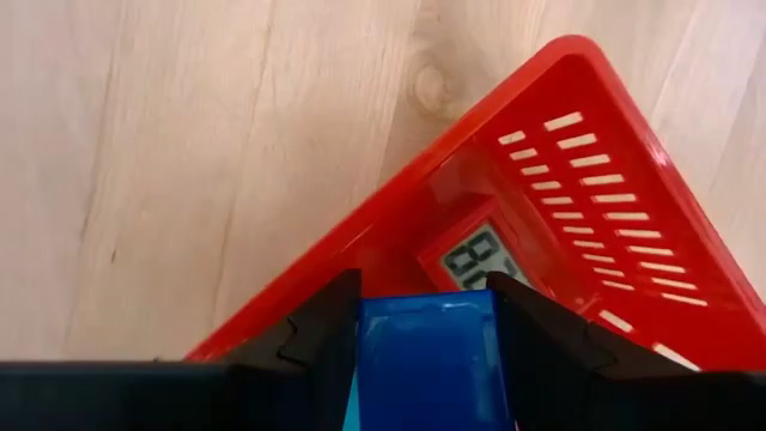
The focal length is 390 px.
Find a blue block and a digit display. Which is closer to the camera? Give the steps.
Blue block: pixel (425, 316), depth ≈ 8.1 cm
Digit display: pixel (485, 254), depth ≈ 13.0 cm
Depths: 8.1 < 13.0
Closer to the camera: blue block
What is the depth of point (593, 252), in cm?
14.0
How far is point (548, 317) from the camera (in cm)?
7.5
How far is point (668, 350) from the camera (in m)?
0.141
